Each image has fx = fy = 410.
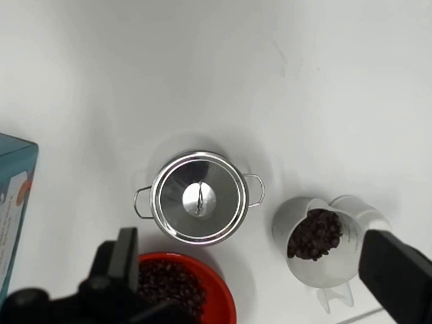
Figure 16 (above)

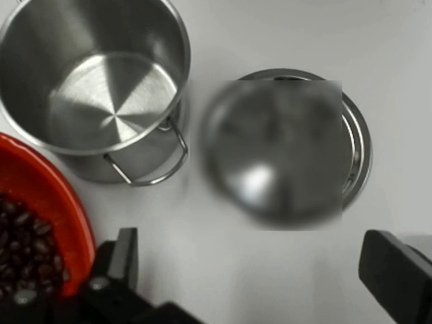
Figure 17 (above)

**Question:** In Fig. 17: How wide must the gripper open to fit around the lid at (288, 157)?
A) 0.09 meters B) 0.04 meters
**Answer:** A

